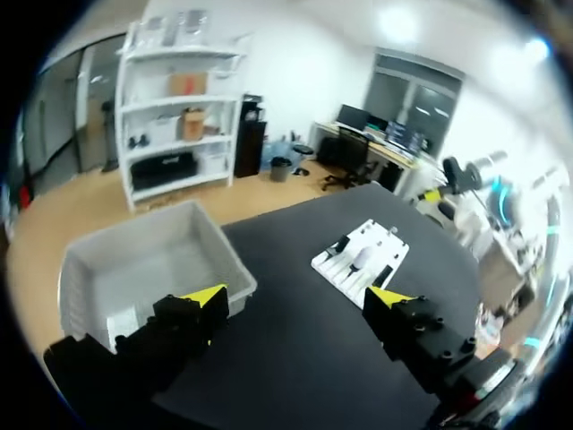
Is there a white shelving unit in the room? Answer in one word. Yes
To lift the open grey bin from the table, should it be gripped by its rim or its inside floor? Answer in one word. Rim
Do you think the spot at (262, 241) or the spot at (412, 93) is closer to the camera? spot at (262, 241)
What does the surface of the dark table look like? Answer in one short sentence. It looks plain and smooth, with no obvious pattern.
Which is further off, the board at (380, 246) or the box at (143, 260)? board
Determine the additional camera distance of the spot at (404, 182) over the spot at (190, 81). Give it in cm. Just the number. 96.4
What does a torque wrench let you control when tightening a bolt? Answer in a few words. How much turning force is applied
